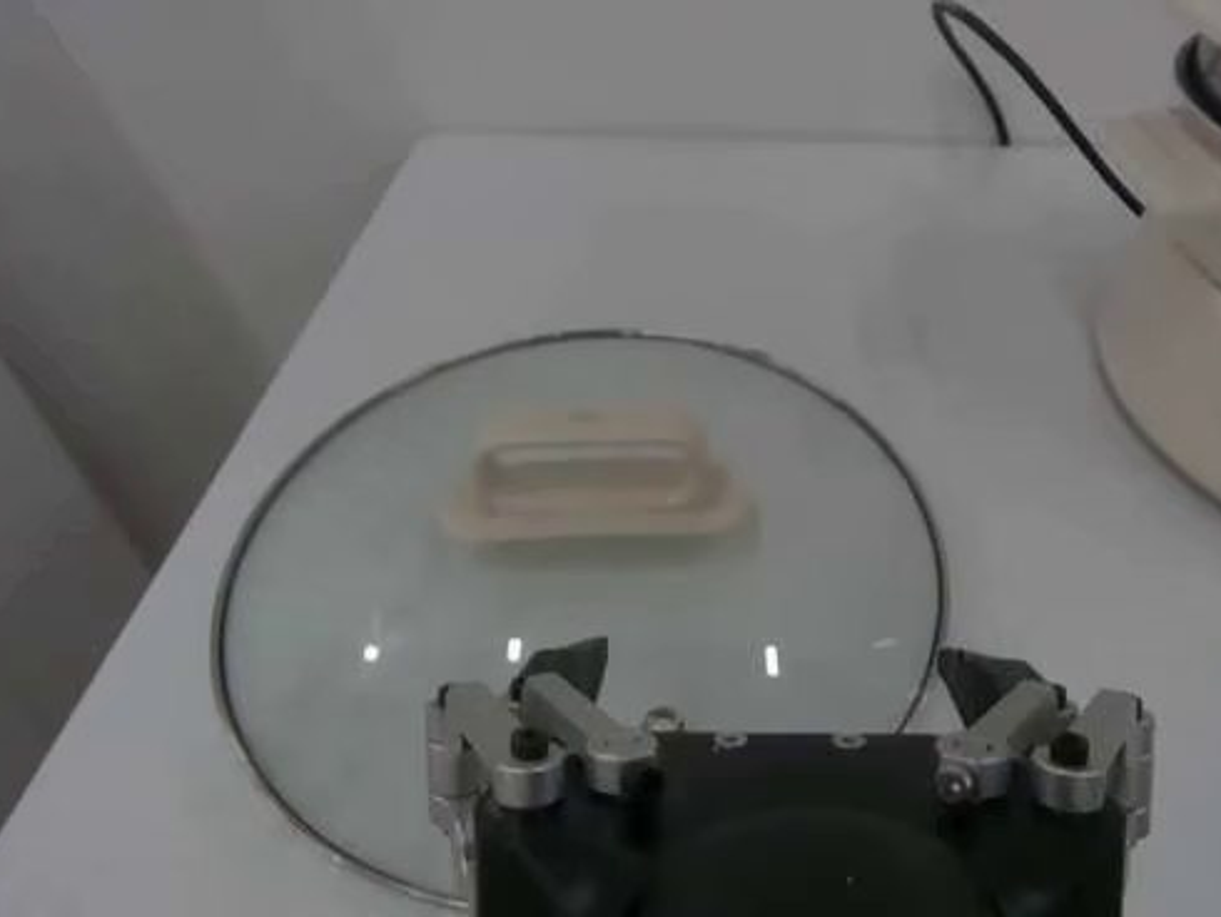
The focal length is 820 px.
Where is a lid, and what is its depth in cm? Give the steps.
Pixel: (763, 609)
Opposite edges: (226, 712), (898, 461)
Apparent size = √((898 - 226)² + (712 - 461)²) = 717 px
Actual size ≈ 28.7 cm
Depth = focal length · actual size / apparent size = 820 · 28.7 / 717 = 32.8 cm
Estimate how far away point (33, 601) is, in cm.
66.6
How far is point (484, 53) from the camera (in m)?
0.591
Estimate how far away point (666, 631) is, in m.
0.313
